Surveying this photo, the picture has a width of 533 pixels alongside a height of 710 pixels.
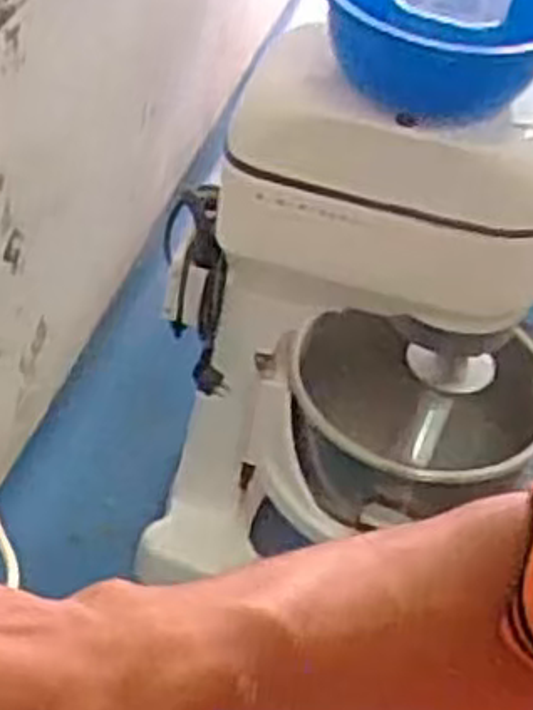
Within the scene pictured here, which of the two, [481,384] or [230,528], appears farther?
[230,528]

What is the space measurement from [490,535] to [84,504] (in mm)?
1633

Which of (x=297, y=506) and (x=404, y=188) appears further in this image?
(x=297, y=506)

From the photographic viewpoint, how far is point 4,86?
4.881 ft

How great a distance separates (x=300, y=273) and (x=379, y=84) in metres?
0.248

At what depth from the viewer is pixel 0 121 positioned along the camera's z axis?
5.072 feet

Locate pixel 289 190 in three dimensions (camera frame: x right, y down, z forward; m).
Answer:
(0.025, -0.189, 1.353)

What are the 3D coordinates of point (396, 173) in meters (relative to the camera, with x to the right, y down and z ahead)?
(0.146, -0.202, 1.332)

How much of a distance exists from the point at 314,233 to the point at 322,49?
203 millimetres

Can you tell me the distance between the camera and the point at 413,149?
52.32 inches

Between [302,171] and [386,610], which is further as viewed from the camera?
[302,171]

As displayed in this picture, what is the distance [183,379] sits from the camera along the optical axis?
6.635 ft

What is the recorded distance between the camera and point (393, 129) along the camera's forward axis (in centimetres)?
132.0

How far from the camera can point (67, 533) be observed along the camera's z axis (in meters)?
1.960

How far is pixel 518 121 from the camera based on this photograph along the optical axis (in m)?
1.364

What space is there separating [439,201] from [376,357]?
38.0 cm

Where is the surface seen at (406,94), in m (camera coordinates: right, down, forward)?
(0.150, -0.278, 1.288)

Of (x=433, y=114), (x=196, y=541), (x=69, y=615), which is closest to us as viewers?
(x=69, y=615)

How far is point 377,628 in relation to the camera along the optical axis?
37.6 cm

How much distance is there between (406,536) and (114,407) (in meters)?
1.648

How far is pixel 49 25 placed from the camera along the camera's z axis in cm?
156.5

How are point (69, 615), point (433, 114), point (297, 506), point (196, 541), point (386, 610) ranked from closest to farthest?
point (69, 615), point (386, 610), point (433, 114), point (297, 506), point (196, 541)

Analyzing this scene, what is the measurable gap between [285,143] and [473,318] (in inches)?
13.59
